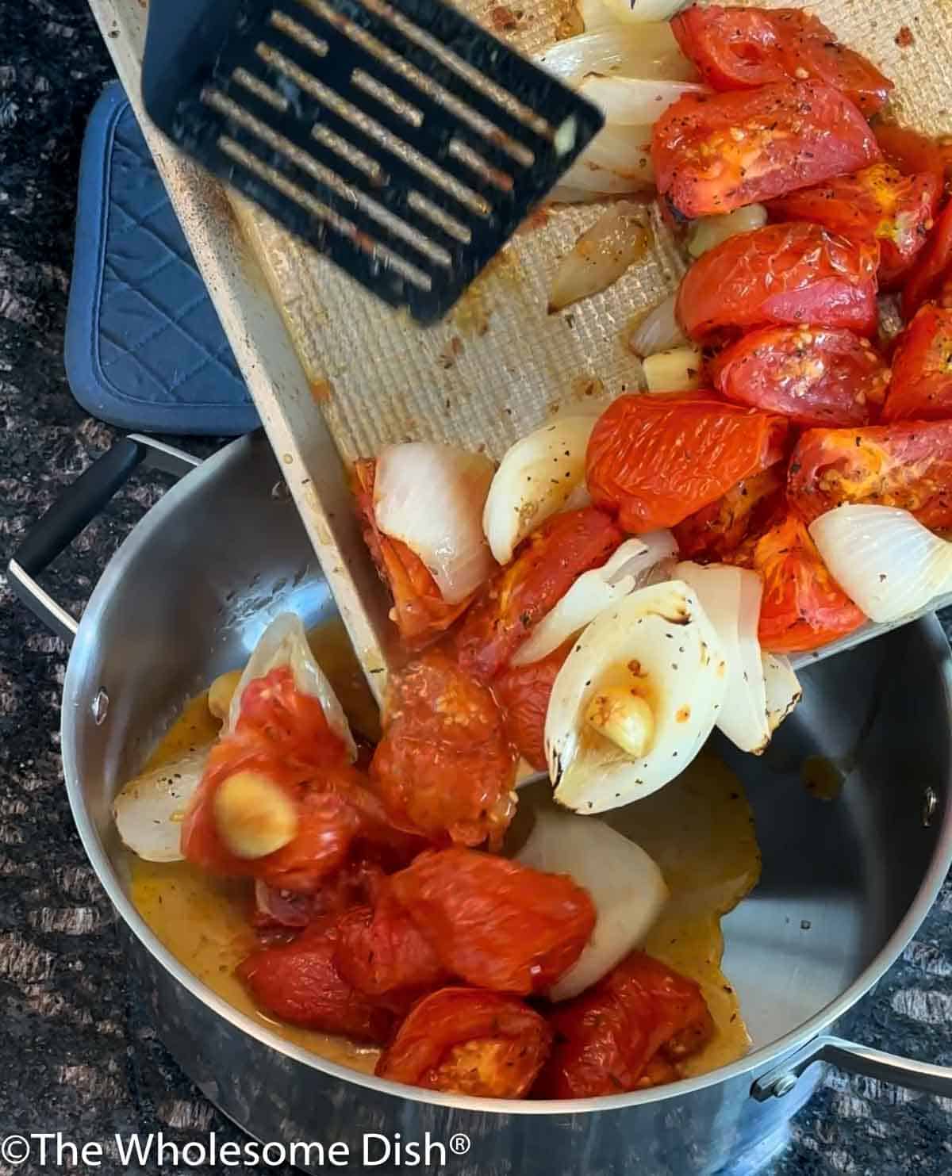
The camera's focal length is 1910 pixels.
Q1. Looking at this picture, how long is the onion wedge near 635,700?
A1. Approximately 6.7 centimeters.

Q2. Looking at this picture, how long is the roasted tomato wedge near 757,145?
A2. Approximately 6.1 centimeters.

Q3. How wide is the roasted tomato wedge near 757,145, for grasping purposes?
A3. Approximately 3.1 centimeters.

